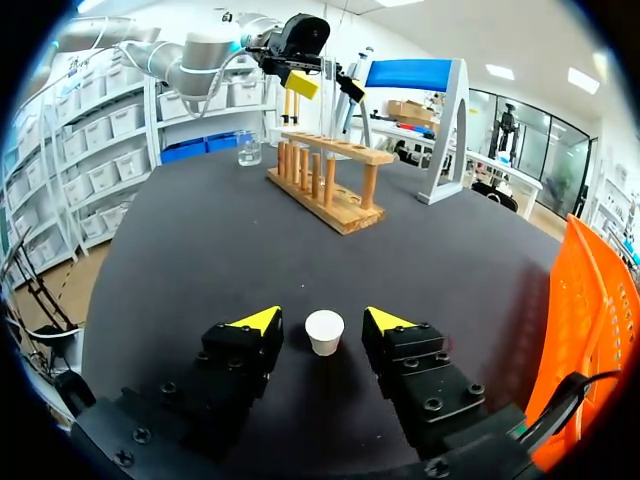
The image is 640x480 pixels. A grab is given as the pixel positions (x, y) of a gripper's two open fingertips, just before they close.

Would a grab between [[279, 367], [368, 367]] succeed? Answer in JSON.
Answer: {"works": false, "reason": "slips"}

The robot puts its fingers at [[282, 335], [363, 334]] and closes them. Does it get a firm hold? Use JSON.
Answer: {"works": true}

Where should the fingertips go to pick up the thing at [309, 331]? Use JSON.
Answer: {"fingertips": [[288, 338], [358, 342]]}

